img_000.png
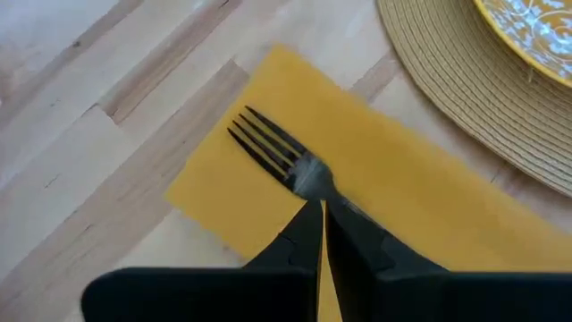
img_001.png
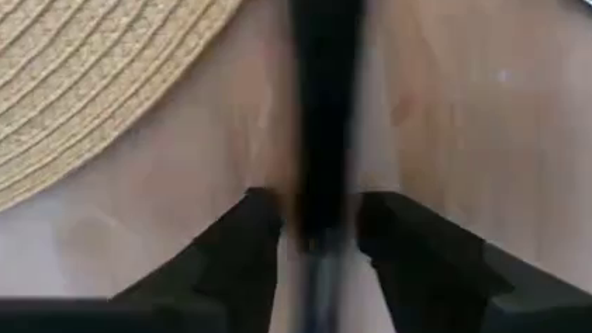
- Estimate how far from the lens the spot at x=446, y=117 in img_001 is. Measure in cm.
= 8.8
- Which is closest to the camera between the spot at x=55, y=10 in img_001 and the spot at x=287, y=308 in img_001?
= spot at x=55, y=10 in img_001
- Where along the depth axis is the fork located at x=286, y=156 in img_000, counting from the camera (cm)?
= 17.2
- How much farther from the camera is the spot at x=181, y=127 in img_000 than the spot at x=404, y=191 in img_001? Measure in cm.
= 8.5
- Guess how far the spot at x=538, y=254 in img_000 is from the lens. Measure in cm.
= 16.6
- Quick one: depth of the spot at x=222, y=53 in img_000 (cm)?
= 18.6
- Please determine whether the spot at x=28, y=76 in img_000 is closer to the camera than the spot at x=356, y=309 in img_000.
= no
